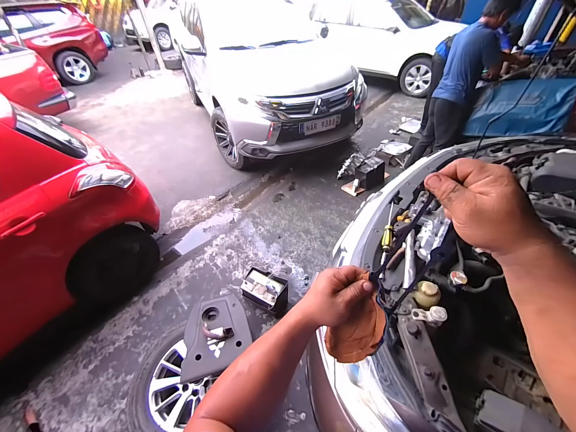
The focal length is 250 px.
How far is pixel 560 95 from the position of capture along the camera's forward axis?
71.56 inches

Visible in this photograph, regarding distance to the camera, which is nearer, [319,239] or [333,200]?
[319,239]

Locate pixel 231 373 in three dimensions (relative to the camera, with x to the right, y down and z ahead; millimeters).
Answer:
(-85, 238, 375)

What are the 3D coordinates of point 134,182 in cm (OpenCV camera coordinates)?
(-118.2, -26.0, 191.5)

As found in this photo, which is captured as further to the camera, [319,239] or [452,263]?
[319,239]

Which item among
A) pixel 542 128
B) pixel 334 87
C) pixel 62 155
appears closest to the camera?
pixel 62 155

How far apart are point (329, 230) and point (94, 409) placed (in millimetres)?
2080

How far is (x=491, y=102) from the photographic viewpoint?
2.077 m

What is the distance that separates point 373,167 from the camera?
2737 millimetres

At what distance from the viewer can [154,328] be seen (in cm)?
183.0

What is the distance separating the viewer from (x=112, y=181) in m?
1.737

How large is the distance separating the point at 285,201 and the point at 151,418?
2.037m

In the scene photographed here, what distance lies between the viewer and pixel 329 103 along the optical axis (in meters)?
2.591

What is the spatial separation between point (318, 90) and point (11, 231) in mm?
2469

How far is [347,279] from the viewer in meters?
0.387

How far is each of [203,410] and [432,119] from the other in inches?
109.07

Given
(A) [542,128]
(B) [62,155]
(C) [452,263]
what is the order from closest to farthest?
(C) [452,263] < (B) [62,155] < (A) [542,128]

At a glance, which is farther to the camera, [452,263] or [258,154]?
[258,154]

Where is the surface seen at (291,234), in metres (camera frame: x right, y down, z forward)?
(0.033, 0.175, 2.416)

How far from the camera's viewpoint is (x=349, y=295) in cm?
37.2

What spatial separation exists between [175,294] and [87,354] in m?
0.634

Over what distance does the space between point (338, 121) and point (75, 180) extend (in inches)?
93.16

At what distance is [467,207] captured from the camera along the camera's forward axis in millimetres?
255
